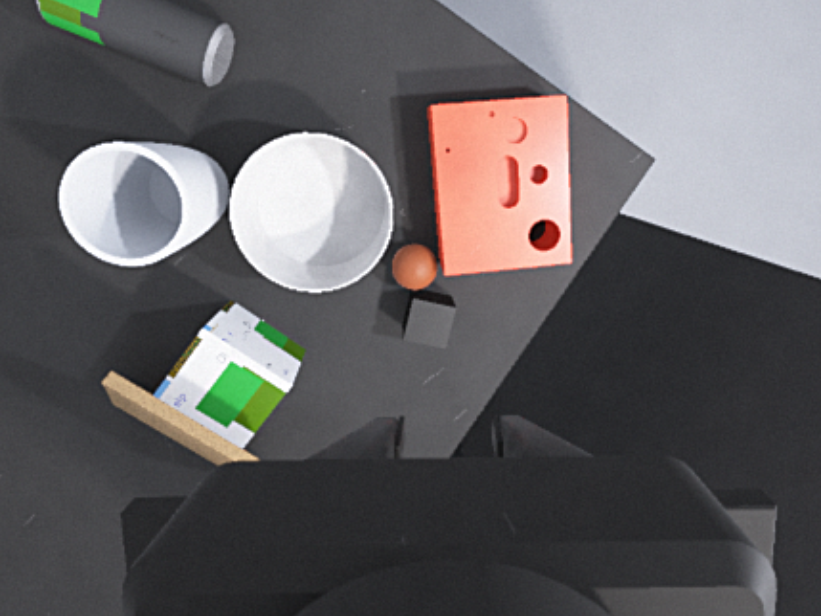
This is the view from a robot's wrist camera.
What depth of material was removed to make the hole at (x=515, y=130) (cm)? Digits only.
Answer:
0.5
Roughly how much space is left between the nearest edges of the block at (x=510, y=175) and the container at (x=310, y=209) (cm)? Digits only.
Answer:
4.1
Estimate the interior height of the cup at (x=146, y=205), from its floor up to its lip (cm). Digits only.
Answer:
12.0
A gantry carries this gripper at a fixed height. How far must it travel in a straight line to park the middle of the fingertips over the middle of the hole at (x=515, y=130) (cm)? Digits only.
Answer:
12.4
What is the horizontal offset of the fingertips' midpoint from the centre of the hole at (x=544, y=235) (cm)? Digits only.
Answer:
12.2
